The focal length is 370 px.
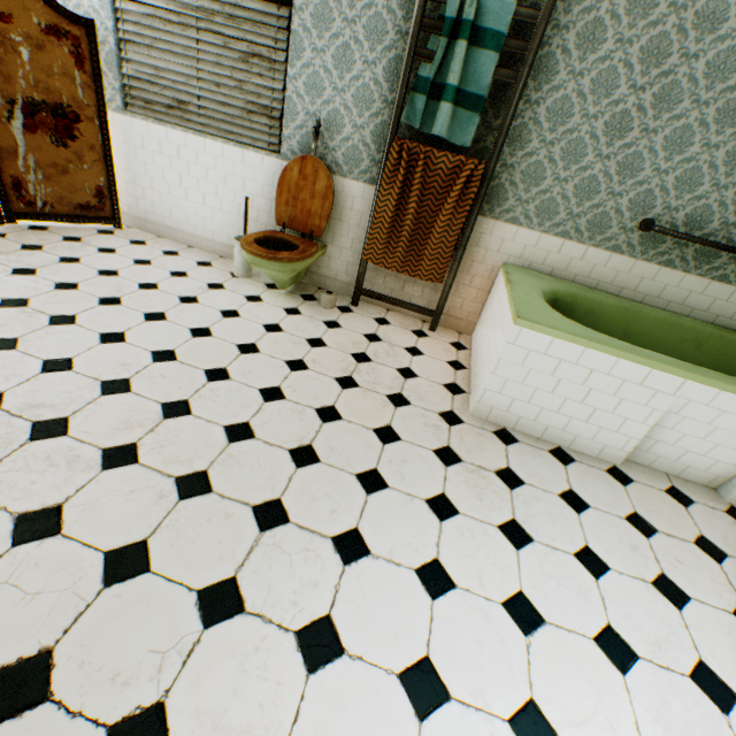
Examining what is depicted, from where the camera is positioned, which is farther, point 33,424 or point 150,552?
point 33,424

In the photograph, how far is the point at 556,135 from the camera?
3031 mm

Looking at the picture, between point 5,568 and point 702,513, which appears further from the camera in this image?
point 702,513

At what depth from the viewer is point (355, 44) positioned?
307 centimetres

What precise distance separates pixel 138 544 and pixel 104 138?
4.26 metres

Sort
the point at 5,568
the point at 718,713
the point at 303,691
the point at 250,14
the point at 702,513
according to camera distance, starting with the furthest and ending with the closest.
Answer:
the point at 250,14 → the point at 702,513 → the point at 718,713 → the point at 5,568 → the point at 303,691

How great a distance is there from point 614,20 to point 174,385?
13.1 feet

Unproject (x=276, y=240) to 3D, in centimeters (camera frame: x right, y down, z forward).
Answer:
(-89, -124, 359)

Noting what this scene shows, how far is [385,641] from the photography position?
144 cm

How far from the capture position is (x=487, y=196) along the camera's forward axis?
337cm

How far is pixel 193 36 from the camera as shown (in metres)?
3.35

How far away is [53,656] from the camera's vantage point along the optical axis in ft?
3.91

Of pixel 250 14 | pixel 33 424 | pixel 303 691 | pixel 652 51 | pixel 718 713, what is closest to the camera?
pixel 303 691

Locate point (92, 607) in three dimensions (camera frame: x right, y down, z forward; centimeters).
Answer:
(-99, 86, 132)

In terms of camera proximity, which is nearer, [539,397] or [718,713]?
[718,713]

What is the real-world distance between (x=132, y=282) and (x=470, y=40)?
3.40 metres

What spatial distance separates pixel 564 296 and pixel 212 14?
401cm

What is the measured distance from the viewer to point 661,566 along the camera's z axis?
2.03 m

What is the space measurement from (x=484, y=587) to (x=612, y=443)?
1594 millimetres

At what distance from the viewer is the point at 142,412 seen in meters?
2.12

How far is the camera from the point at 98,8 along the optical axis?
3416 millimetres

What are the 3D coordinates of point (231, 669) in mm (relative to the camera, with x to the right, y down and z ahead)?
(-468, 1036, 1263)

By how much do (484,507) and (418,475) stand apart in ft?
1.34
